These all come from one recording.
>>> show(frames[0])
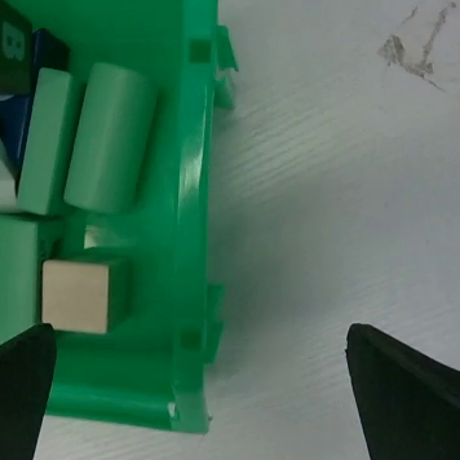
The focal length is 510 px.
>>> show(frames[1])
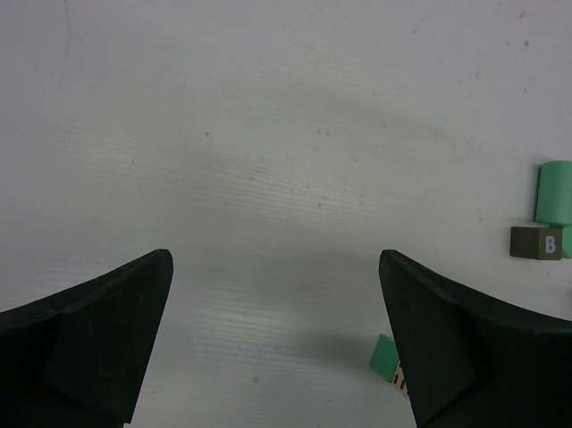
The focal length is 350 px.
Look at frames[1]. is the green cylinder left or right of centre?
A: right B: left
A: right
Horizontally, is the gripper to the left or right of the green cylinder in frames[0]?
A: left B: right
B: right
